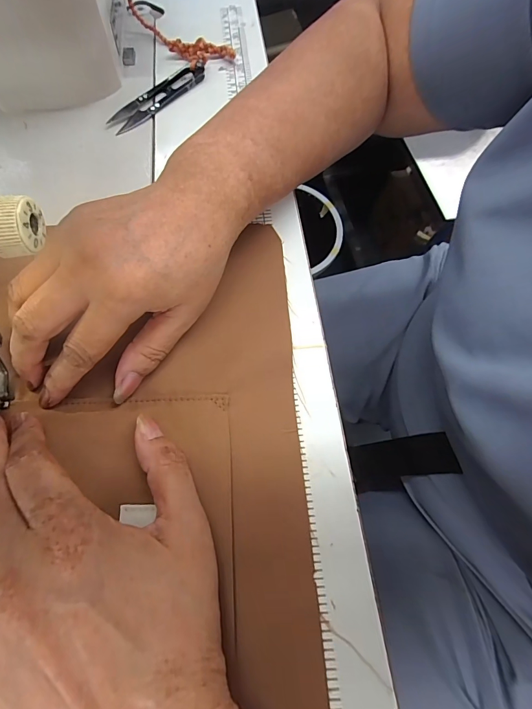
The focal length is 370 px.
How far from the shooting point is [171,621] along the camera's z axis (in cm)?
15.7

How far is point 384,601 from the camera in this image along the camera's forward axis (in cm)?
37.2

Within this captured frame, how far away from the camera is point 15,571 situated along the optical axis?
142mm

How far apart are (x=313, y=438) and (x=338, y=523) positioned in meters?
0.040

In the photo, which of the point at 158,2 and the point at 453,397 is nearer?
the point at 453,397

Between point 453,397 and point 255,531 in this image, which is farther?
point 453,397

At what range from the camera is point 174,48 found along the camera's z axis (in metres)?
0.286

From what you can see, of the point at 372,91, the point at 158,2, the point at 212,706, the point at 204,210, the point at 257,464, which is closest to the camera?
the point at 212,706

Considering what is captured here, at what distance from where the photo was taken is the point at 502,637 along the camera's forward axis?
0.360 m

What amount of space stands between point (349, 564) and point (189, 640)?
0.083 m

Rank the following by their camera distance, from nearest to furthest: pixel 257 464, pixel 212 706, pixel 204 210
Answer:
pixel 212 706 → pixel 204 210 → pixel 257 464

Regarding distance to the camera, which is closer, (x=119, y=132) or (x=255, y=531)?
(x=255, y=531)

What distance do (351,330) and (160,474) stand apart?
30.8 cm

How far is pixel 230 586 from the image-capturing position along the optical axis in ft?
0.632

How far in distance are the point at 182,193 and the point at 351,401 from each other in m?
0.333

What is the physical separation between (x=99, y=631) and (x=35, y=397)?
4.75 inches

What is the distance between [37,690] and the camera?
141 millimetres

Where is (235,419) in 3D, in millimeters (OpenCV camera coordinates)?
(-20, 32, 214)

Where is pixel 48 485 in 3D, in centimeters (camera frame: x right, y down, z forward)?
(-9.6, 5.4, 15.9)

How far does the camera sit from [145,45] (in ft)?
0.982

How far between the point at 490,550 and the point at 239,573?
0.248 m

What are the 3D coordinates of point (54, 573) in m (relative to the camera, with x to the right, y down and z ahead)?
(-0.081, 0.078, 0.143)

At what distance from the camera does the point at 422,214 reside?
2.984ft
